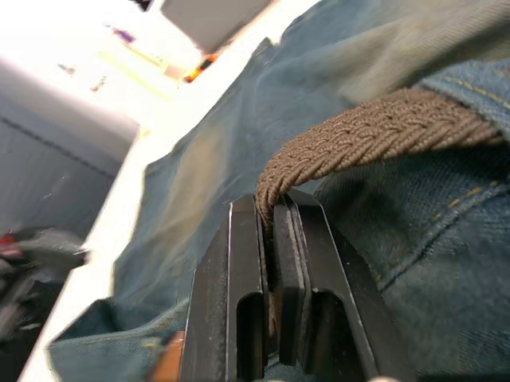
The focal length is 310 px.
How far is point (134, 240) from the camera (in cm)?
41.9
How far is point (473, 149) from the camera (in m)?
0.068
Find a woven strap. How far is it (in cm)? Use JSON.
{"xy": [374, 131], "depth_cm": 6.5}
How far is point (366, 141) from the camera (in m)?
0.065
